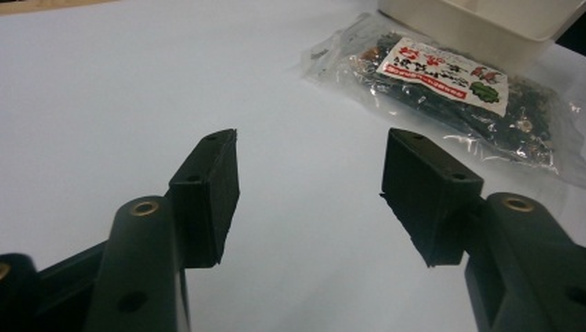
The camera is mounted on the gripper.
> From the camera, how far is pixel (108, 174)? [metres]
0.186
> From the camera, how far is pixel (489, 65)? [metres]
0.347
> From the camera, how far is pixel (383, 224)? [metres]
0.198
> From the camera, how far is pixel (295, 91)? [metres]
0.280
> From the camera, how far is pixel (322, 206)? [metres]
0.199
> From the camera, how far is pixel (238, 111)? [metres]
0.249
